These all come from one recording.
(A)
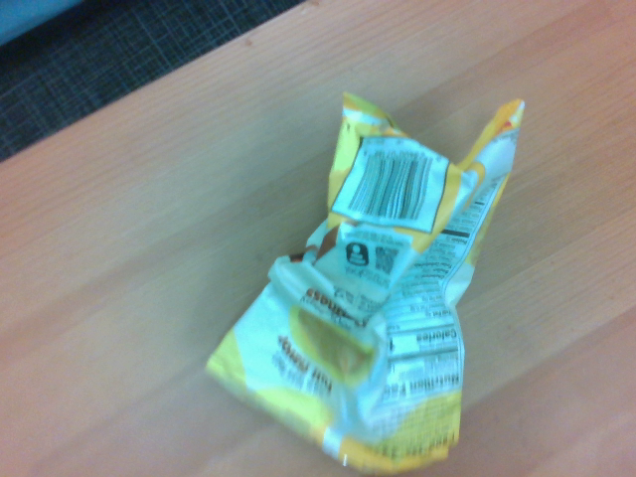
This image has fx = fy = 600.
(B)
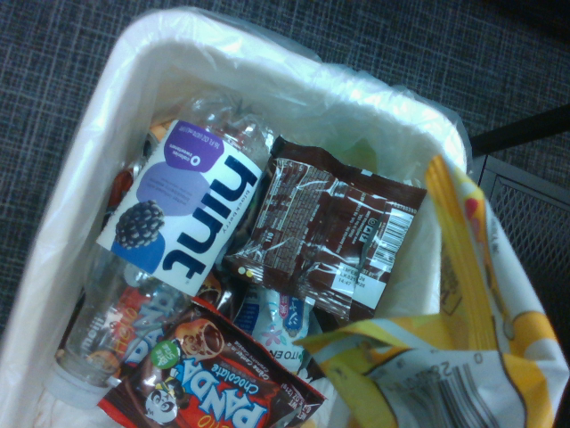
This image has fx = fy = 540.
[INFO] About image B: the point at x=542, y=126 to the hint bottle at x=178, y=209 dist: 0.430 meters
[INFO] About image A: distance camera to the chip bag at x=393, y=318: 0.238 meters
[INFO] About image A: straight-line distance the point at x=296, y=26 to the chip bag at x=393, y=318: 0.155 meters
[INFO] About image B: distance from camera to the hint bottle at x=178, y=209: 0.312 meters
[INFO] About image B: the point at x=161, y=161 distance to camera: 0.321 meters
